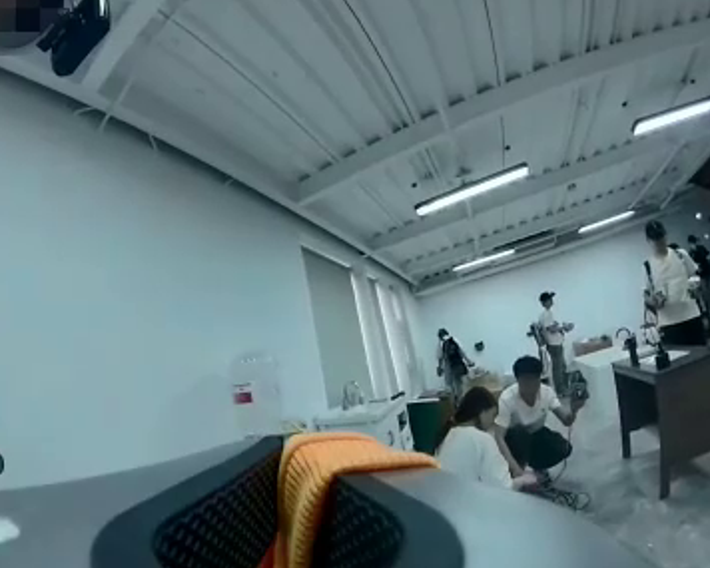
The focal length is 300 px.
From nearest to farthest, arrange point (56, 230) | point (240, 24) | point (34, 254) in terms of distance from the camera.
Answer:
point (34, 254) < point (56, 230) < point (240, 24)

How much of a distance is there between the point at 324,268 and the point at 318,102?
193.3cm

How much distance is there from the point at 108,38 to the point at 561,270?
5.803 metres

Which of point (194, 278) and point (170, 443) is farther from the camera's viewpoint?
point (194, 278)

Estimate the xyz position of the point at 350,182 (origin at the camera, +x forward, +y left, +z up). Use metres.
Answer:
(2.532, 0.027, 0.869)

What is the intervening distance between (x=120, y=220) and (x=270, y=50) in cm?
127.0

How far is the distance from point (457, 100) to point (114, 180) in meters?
2.423

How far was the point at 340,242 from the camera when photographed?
12.743ft

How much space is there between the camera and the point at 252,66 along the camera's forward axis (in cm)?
149.1

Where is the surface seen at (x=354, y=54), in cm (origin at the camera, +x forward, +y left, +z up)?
(160.6, -4.6, 138.7)

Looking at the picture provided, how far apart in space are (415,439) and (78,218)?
3.430 meters

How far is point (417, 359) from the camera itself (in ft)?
15.506

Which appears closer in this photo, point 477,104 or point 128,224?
point 128,224

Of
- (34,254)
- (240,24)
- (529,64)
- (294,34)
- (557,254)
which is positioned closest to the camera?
(34,254)

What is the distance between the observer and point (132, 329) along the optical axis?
46.45 inches

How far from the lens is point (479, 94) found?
2.068 m

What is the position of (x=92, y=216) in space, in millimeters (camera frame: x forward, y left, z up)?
(1125, 1269, 356)

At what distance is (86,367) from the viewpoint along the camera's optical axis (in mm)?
929

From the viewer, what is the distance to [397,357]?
14.493 ft

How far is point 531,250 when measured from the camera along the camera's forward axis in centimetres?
472.4

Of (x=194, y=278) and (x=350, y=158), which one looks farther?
(x=350, y=158)

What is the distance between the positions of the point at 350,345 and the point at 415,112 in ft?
8.039

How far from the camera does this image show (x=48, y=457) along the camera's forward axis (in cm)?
67.2
